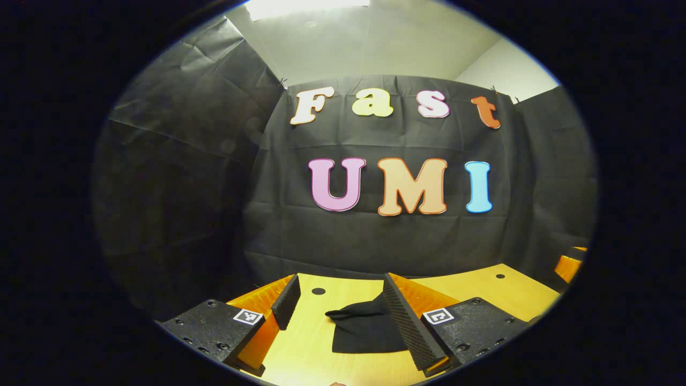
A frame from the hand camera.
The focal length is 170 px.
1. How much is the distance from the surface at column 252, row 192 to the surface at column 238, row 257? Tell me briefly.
Roughly 44.5 cm in a straight line.
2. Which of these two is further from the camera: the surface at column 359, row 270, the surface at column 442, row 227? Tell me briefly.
That would be the surface at column 359, row 270.
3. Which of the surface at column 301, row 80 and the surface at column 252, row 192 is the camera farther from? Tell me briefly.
The surface at column 301, row 80 is the farther one.
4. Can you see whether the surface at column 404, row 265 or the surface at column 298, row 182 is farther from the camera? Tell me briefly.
The surface at column 298, row 182 is the more distant one.
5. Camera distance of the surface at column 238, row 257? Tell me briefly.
Approximately 78.7 cm.
